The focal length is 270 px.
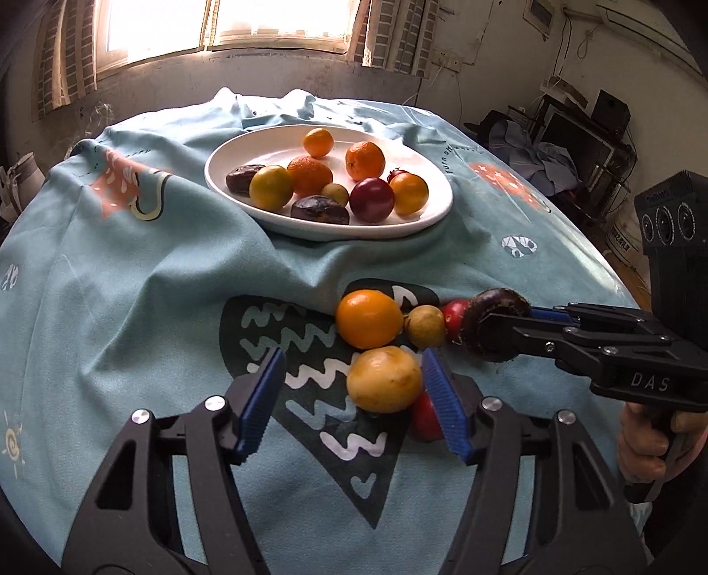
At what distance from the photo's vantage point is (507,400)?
0.150 metres

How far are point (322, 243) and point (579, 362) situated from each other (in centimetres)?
16.8

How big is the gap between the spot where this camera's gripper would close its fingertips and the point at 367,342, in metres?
0.020

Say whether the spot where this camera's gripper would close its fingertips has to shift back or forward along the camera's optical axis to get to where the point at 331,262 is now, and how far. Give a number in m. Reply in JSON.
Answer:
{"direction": "forward", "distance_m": 0.032}

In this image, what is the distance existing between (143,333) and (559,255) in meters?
0.417

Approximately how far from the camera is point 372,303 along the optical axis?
0.494 feet

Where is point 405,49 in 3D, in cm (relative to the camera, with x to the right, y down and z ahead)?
(18.9, -83.8, 70.5)

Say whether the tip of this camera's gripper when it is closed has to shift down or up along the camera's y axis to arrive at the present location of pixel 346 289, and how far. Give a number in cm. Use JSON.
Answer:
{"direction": "up", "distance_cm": 2.9}

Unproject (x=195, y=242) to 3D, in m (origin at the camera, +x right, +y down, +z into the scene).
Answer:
(-0.110, -0.026, 0.164)

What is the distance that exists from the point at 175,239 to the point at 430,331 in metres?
0.194

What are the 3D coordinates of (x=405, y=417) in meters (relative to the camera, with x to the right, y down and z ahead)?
(0.029, 0.077, 0.136)

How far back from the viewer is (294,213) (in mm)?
187

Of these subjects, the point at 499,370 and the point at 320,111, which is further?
the point at 320,111

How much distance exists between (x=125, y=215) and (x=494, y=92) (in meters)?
1.589

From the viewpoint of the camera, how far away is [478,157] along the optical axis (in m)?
0.436

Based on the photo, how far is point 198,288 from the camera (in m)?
0.139

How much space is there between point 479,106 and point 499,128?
0.307 m

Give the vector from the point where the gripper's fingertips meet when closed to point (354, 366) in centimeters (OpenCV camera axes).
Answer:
(0.1, 0.9, 0.4)

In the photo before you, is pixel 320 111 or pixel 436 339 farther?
pixel 320 111

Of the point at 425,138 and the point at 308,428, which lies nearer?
the point at 308,428

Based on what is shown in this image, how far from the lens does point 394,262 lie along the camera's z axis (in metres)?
0.208

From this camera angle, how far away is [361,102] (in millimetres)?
570

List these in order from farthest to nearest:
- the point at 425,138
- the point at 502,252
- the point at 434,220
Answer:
the point at 425,138, the point at 502,252, the point at 434,220

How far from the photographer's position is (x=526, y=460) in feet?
0.392

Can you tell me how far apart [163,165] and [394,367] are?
1.039 feet

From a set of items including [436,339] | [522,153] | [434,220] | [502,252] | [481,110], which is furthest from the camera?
[481,110]

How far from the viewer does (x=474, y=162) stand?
0.416m
